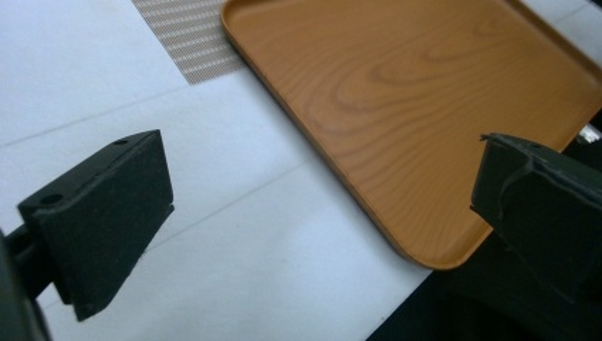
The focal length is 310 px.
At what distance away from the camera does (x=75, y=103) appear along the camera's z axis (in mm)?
190

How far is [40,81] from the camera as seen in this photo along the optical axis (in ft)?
0.623

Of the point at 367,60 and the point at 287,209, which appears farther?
the point at 367,60

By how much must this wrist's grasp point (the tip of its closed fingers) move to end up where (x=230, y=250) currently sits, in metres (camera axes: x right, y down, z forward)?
(-0.044, 0.050, 0.066)

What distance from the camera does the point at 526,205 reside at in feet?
0.227

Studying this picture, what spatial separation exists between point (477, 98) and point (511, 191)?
0.847ft

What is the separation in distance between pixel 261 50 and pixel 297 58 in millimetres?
29

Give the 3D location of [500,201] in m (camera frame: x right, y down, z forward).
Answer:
(0.050, 0.008, 0.077)

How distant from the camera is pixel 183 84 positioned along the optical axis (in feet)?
0.715

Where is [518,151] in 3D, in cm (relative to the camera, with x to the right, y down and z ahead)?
(5.1, -0.5, 7.1)

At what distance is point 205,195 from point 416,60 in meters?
0.233

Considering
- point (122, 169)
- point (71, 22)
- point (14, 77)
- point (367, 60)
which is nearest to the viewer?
point (122, 169)

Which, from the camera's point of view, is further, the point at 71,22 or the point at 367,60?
the point at 367,60

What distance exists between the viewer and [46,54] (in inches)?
7.84

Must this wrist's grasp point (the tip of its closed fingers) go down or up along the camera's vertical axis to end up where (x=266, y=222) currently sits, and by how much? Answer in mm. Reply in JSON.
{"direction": "down", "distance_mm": 36}

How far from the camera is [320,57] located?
0.260 meters

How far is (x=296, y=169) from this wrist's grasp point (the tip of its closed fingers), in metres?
0.102

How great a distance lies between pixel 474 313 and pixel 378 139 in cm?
13.1

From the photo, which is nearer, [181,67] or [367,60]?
[181,67]

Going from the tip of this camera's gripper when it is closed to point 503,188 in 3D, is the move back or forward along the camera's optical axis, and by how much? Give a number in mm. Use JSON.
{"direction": "back", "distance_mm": 32}

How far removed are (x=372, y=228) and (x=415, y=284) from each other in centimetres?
4.3

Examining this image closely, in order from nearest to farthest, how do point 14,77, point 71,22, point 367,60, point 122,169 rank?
point 122,169
point 14,77
point 71,22
point 367,60

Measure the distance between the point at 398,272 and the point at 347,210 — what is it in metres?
0.050

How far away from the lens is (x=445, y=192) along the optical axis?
22.8 centimetres

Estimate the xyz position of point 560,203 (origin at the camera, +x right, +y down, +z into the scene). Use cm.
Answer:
(5.2, 0.7, 6.1)

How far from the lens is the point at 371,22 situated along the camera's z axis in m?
0.302

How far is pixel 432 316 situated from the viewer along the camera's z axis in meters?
0.186
